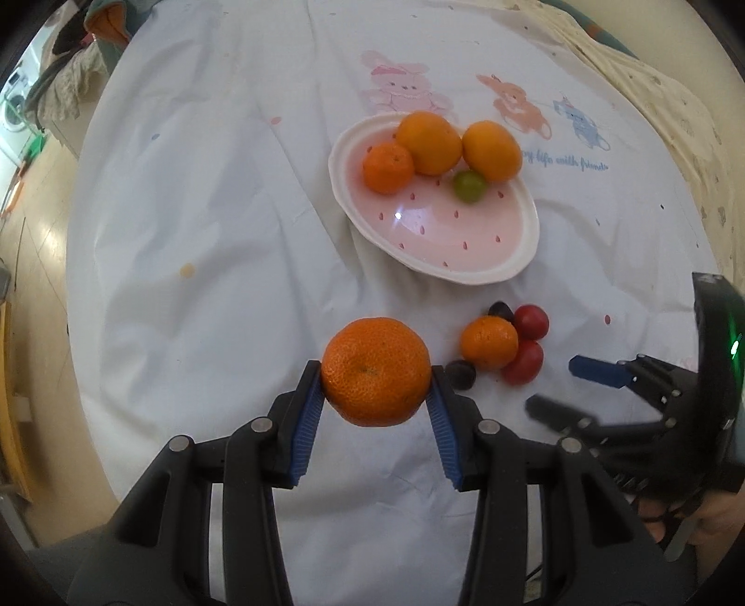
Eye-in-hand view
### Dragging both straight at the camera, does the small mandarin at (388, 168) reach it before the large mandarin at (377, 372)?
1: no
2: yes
1

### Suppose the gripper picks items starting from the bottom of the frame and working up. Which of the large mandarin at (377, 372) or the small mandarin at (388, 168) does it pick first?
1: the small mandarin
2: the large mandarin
2

